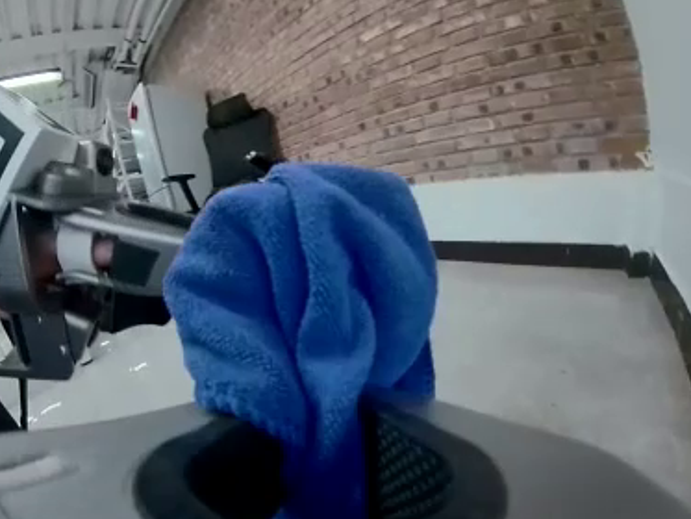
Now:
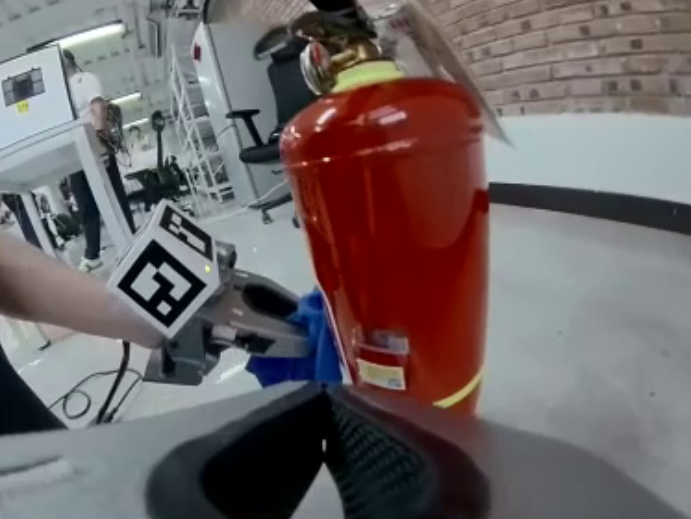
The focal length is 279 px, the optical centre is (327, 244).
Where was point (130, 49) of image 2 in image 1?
[64, 97]
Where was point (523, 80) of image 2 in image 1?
[431, 153]
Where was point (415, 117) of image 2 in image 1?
moved
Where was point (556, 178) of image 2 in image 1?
[463, 233]
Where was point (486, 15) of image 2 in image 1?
[400, 97]
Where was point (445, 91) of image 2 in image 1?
moved
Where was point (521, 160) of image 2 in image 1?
[434, 220]
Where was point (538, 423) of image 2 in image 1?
hidden
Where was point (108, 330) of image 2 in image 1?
moved
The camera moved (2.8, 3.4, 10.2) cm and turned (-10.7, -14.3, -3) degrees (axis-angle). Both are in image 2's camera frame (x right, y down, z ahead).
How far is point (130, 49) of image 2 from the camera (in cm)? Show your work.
Same point in image 1: (64, 97)
Lens distortion: too large to triangulate
Depth by eye ~ 337.9 cm
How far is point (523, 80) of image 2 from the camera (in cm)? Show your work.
Same point in image 1: (431, 153)
Lens distortion: too large to triangulate
Depth by eye ~ 81.1 cm
